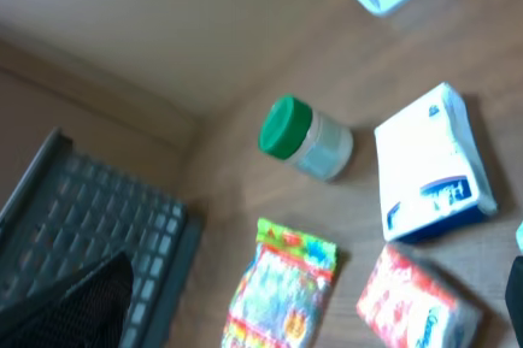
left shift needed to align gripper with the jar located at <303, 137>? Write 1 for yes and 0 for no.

1

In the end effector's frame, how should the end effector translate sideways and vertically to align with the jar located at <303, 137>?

left 1.8 centimeters, down 9.4 centimeters

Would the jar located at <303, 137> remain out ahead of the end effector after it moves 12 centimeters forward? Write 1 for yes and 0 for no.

1

